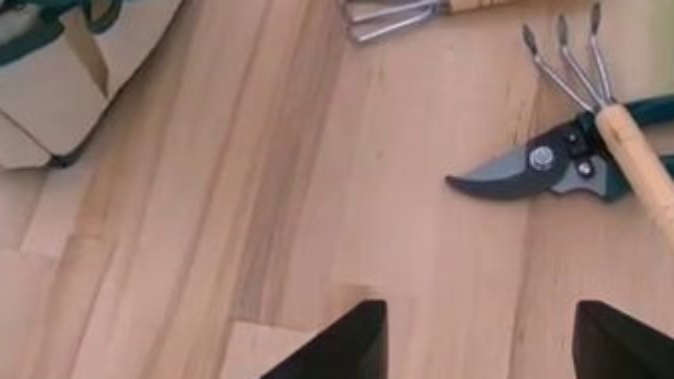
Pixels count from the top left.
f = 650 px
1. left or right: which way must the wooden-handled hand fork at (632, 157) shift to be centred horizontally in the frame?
Left
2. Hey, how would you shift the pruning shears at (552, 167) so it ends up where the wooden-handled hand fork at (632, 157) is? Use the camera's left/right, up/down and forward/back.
3.1 centimeters to the right, then 0.2 centimeters up, then 3.1 centimeters back
